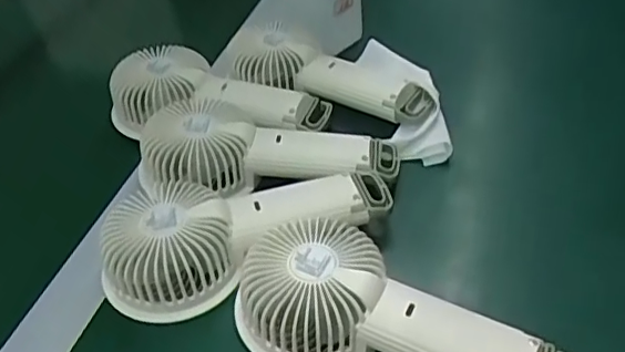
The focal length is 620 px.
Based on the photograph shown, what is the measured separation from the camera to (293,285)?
33.4cm

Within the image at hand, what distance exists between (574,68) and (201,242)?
478 millimetres

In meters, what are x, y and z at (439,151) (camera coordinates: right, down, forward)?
(0.092, -0.018, 0.451)

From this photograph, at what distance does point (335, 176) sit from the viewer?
410mm

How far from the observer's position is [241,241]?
0.38m

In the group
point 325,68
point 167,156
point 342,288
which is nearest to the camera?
point 342,288

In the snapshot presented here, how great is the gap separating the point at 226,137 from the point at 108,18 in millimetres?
1072

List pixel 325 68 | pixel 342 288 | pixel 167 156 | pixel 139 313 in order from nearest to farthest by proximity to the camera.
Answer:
pixel 342 288, pixel 139 313, pixel 167 156, pixel 325 68

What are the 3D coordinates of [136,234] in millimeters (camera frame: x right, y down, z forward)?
(-103, 34, 368)

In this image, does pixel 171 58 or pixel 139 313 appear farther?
pixel 171 58

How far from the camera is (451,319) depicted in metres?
0.33

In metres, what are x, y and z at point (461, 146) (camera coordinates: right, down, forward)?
(0.116, -0.023, 0.485)

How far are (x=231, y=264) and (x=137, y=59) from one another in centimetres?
20.5

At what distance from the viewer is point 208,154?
424mm

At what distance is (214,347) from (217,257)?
52 millimetres

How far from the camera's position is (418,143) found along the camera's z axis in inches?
17.90

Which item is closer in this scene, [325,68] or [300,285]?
[300,285]

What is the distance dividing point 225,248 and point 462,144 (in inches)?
8.50

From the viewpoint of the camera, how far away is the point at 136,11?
1358 millimetres

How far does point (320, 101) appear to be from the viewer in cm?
49.1

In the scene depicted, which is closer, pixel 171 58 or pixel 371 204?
pixel 371 204

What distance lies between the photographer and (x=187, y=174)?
0.41 metres

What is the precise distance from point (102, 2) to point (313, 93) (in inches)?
39.80
